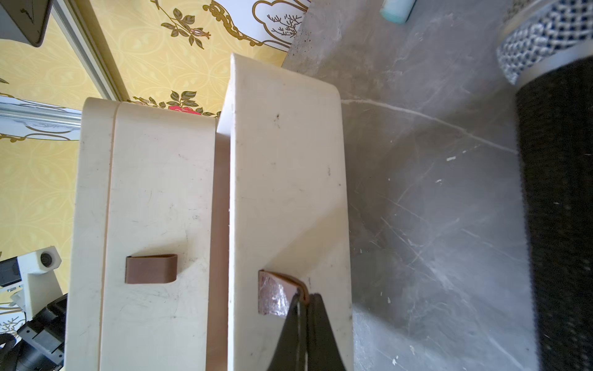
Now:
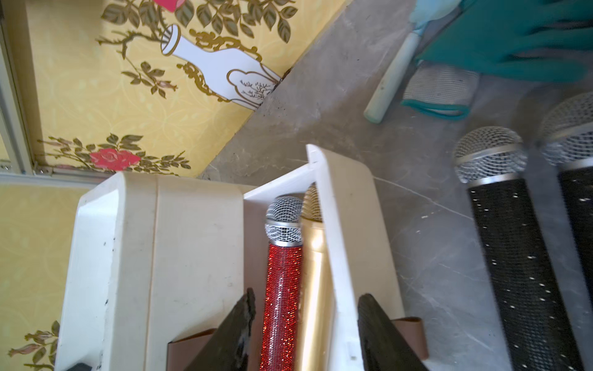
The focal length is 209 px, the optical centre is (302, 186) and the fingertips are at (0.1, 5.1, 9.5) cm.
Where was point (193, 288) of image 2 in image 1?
[153, 213]
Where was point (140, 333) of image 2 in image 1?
[98, 242]
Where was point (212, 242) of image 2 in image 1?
[175, 172]
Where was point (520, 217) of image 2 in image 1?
out of view
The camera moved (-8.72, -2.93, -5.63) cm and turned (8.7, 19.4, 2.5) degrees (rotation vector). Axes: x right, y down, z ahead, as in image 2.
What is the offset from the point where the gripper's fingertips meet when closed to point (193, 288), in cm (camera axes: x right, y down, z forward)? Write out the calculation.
In image 1: (153, 213)
Lens distortion: small
With the camera's turn undone = (153, 213) rotated by (-8.7, -19.4, -2.5) degrees = (-4, 277)
Parallax in x = -4 - 193 = -197 px
Pixels from centre = -4 - 302 = -306 px
Depth = (focal length * move right - pixels from centre * move ahead) / parallax = (209 * (-8.72) - (-306) * (-5.63)) / (-197) = (-1822.48 - 1722.78) / (-197) = -3545.26 / (-197) = 18.0 cm
Right of the camera: about -9.5 cm
Down from the camera: about 8.2 cm
Offset = (right, down, depth) - fingertips = (-9.5, 8.2, 18.0) - (0.1, 5.1, 9.5) = (-9.6, 3.1, 8.5) cm
If I closed now, would that point be between the fingertips? no
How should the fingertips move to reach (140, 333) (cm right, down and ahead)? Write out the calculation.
In image 1: (98, 242)
Lens distortion: small
With the camera's turn undone = (98, 242) rotated by (-8.7, -19.4, -2.5) degrees = (-150, 347)
Parallax in x = -150 - 140 = -290 px
Pixels from centre = -150 - 302 = -452 px
Depth = (focal length * move right - pixels from centre * move ahead) / parallax = (209 * (-8.72) - (-452) * (-5.63)) / (-290) = (-1822.48 - 2544.76) / (-290) = -4367.24 / (-290) = 15.1 cm
Right of the camera: about -11.9 cm
Down from the camera: about 10.0 cm
Offset = (right, down, depth) - fingertips = (-11.9, 10.0, 15.1) - (0.1, 5.1, 9.5) = (-12.0, 4.9, 5.6) cm
If I closed now, would that point be between the fingertips? no
